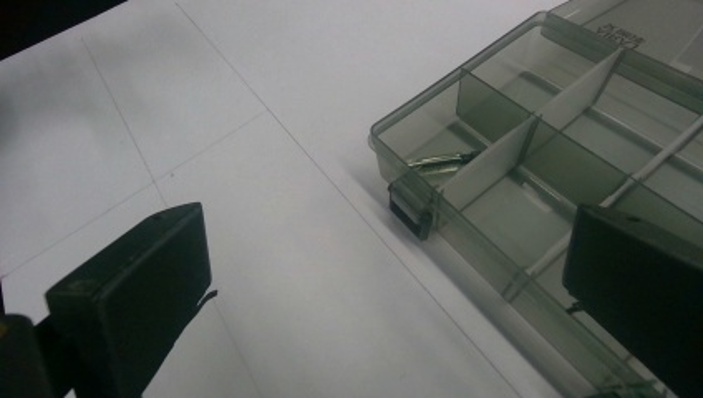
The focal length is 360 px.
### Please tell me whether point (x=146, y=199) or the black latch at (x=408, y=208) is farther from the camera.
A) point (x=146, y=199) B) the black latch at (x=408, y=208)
A)

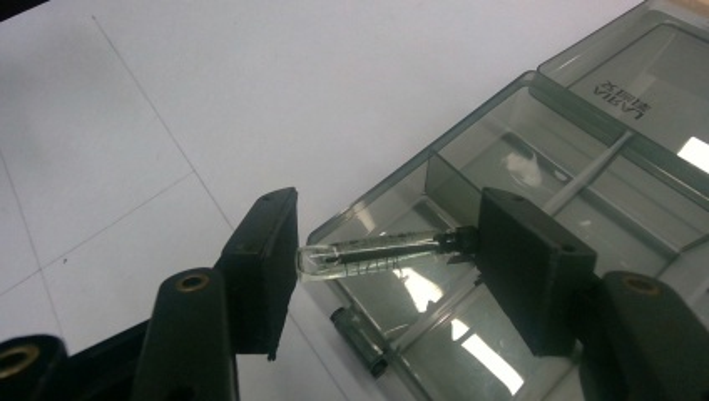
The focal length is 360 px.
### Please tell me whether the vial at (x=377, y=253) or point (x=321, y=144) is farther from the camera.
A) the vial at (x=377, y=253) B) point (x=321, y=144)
B)

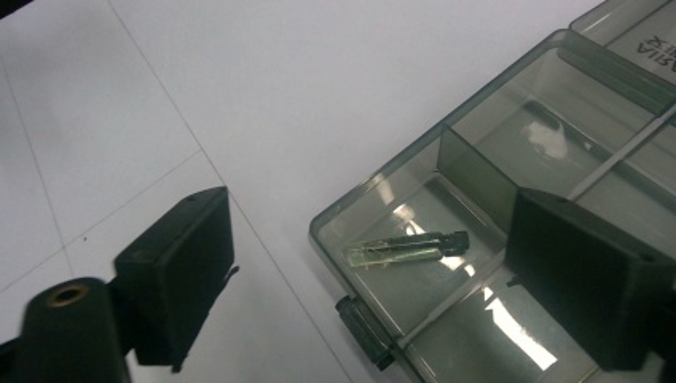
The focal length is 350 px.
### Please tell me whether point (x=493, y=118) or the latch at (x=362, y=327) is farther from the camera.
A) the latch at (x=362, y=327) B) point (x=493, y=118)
B)

